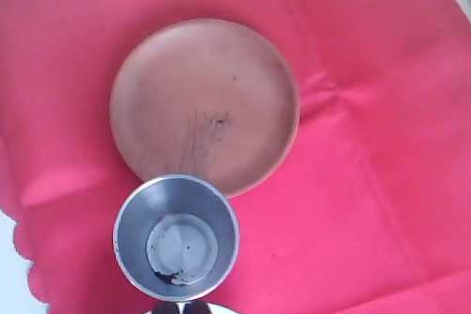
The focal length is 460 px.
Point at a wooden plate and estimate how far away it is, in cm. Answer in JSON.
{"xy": [205, 97], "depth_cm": 37.9}
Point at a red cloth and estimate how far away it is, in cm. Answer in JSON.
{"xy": [356, 272], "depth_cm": 34.9}
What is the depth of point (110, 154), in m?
0.378
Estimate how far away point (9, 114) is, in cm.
39.2
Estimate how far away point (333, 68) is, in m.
0.378
